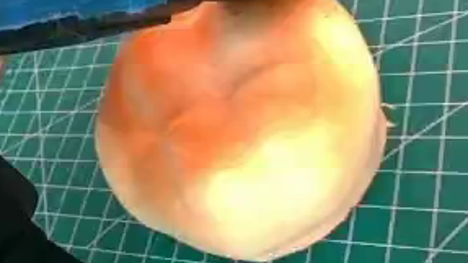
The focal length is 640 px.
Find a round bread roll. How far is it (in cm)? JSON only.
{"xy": [242, 123], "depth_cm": 13.7}
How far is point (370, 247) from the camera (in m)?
0.156
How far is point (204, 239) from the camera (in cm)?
14.9
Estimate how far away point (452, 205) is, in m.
0.152
